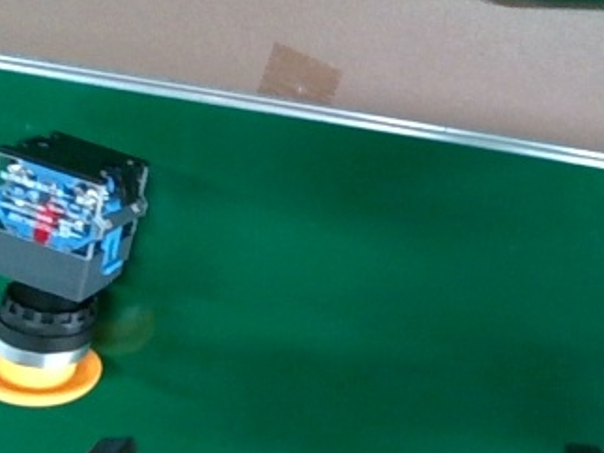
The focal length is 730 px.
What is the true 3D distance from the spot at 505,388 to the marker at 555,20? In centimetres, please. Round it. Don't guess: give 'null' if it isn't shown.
null
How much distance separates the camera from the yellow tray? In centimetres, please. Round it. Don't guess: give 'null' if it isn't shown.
null
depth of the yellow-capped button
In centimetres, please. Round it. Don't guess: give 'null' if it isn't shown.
The depth is 22 centimeters.
